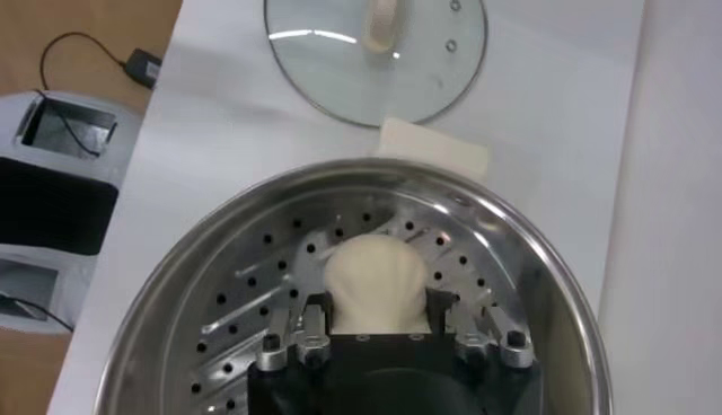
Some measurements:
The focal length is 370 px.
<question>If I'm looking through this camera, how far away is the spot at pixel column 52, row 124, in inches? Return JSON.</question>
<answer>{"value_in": 35.8}</answer>
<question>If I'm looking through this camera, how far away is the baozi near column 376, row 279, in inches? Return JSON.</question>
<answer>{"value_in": 8.9}</answer>
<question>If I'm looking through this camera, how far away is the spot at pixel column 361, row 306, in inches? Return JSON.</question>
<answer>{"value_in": 8.7}</answer>
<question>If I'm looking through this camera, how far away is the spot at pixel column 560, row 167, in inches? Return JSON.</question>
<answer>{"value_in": 19.0}</answer>
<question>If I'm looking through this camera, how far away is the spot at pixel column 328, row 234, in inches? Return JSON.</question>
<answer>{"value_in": 11.3}</answer>
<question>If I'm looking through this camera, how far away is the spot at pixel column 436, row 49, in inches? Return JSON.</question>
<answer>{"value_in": 18.3}</answer>
